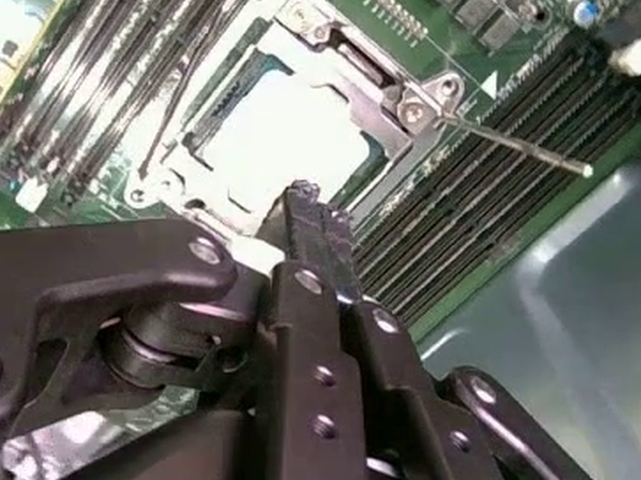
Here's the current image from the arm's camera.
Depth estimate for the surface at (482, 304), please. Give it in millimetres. 260
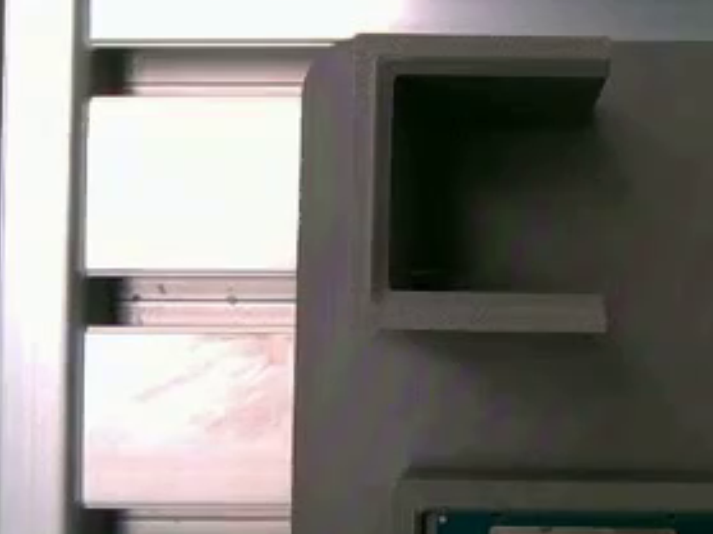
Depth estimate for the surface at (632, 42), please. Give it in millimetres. 171
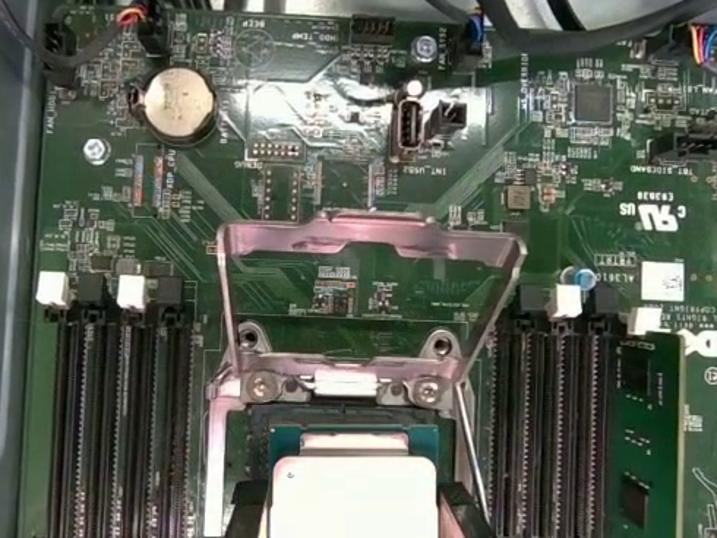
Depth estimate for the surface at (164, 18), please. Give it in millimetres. 162
